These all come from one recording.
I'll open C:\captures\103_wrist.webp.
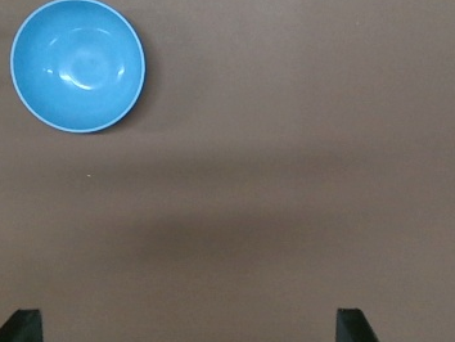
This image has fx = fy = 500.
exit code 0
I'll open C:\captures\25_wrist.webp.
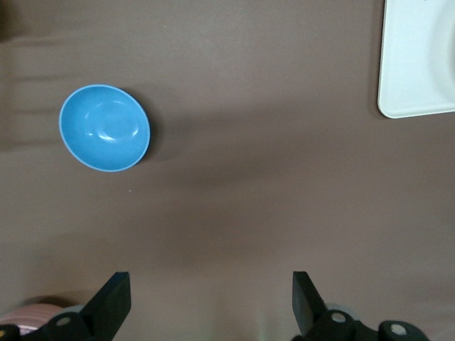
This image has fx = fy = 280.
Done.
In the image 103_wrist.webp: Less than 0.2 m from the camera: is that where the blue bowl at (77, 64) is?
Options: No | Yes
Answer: No
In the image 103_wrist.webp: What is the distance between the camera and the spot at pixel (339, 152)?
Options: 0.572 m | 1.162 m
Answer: 0.572 m
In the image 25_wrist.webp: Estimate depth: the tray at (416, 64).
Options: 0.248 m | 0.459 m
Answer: 0.459 m
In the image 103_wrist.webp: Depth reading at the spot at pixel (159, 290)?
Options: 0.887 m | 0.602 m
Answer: 0.602 m
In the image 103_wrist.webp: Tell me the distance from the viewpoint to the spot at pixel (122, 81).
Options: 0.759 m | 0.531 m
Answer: 0.531 m
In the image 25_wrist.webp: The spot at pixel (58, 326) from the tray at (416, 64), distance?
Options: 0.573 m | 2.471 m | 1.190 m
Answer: 0.573 m
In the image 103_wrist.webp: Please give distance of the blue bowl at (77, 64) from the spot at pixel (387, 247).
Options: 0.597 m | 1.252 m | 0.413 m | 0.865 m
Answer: 0.413 m
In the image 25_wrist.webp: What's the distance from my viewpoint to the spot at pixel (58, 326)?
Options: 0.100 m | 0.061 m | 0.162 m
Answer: 0.100 m
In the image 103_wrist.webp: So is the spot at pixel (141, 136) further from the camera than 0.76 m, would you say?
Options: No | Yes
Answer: No
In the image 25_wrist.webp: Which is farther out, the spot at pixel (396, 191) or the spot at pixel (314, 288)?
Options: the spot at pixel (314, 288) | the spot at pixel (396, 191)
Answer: the spot at pixel (396, 191)
